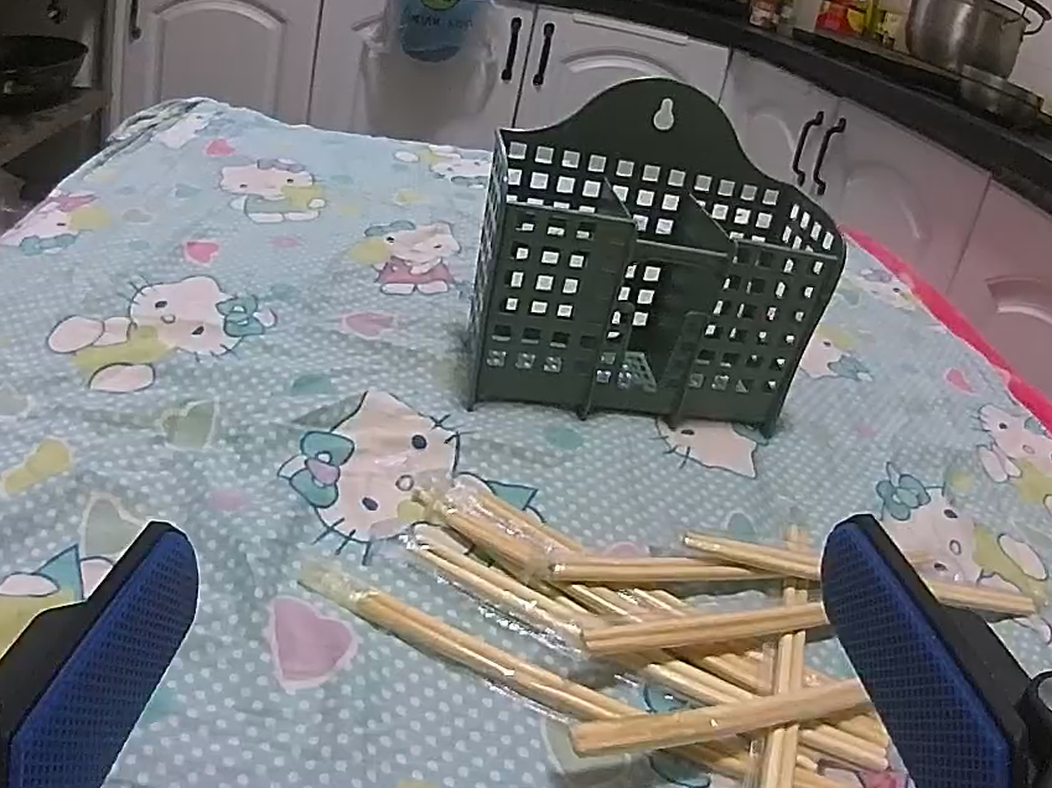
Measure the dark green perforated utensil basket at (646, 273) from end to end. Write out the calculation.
True span ≈ 17.7 cm
Opposite edges: (646, 413), (679, 83)
Apparent span = √((679 − 646)² + (413 − 83)²) = 332 px
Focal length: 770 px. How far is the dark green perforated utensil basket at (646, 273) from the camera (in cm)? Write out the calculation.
Depth = focal length × true span ÷ apparent span = 770 × 17.7 ÷ 332 = 41.1 cm
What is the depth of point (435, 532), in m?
0.29
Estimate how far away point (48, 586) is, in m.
0.22
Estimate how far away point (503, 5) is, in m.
1.38
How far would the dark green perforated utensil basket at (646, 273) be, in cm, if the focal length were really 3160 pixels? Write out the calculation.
Depth = focal length × true span ÷ apparent span = 3160 × 17.7 ÷ 332 = 168.5 cm
